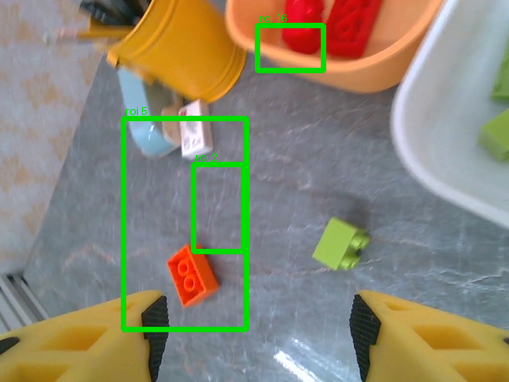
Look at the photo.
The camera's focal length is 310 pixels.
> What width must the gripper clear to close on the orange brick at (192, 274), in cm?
Approximately 3.8cm.
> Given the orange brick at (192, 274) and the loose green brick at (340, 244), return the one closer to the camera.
Closer: the loose green brick
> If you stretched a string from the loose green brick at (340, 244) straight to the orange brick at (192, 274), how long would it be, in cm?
I'd say 14.5cm.
